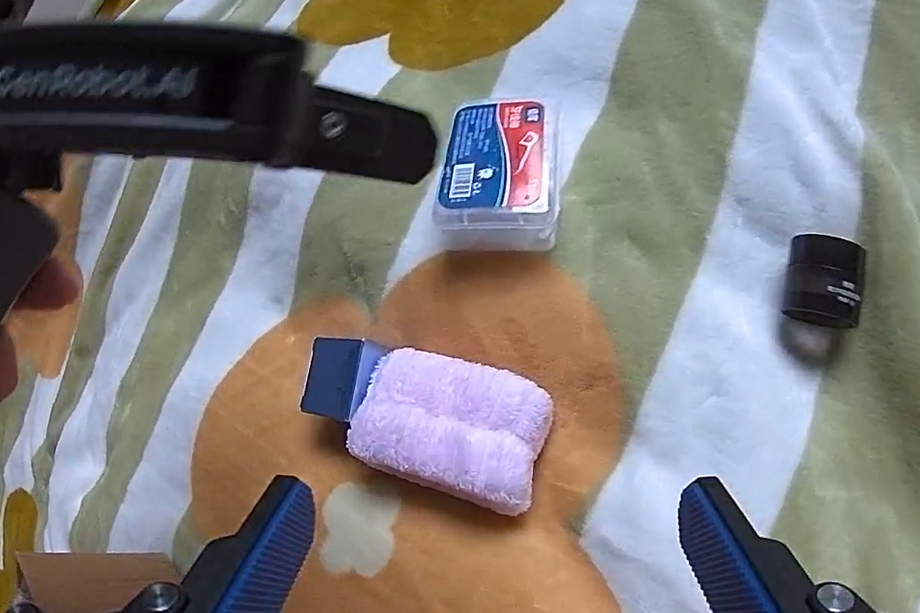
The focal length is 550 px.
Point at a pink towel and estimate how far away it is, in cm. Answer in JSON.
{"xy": [454, 426], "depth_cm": 20.2}
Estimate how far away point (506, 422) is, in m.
0.198
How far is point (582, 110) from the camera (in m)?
0.249
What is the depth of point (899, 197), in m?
0.181
